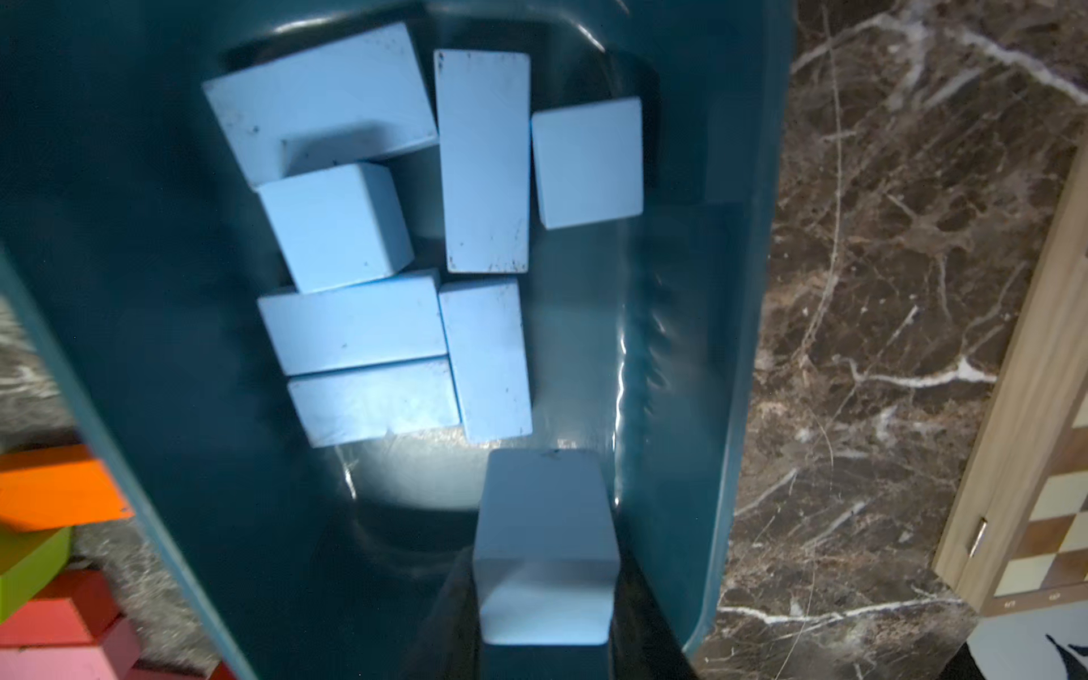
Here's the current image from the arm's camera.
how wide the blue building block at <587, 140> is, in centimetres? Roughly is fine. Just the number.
3
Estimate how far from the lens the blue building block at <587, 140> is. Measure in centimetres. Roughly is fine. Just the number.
11
